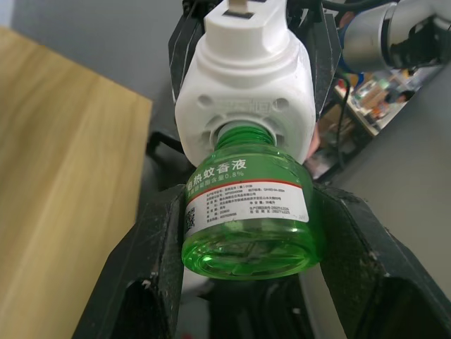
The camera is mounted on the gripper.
### Before I pick it up, is the small bottle at (252, 229) wider than 1.6 centimetres? Format: JSON
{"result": true}

### Give me the range from the camera to the small bottle at (252, 229). (Unit: cm) Format: JSON
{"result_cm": 6.5}

### Need to know how long the small bottle at (252, 229) is before moving on. (Unit: cm) Format: JSON
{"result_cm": 5.1}

